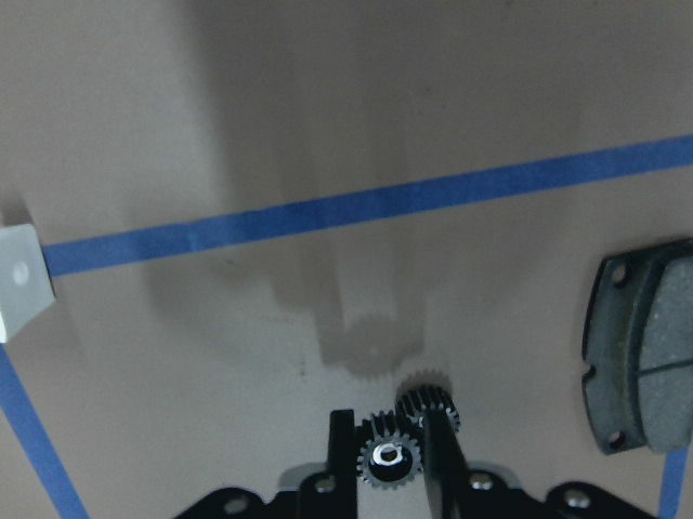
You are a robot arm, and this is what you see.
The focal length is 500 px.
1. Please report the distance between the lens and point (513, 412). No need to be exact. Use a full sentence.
The estimated depth of point (513, 412) from the camera is 0.19 m.
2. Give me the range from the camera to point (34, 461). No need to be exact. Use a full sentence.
The z-distance from the camera to point (34, 461) is 0.18 m.
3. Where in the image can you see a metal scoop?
I don't see any metal scoop in this image.
